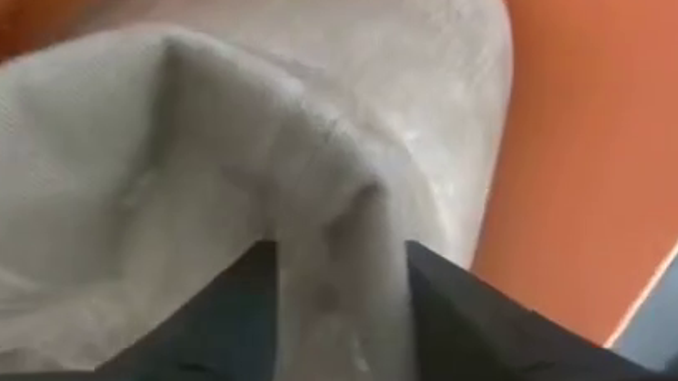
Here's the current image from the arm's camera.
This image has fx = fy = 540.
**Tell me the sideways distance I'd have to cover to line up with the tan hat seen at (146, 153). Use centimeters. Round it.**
4 cm to the left to line up with the tan hat seen at (146, 153).

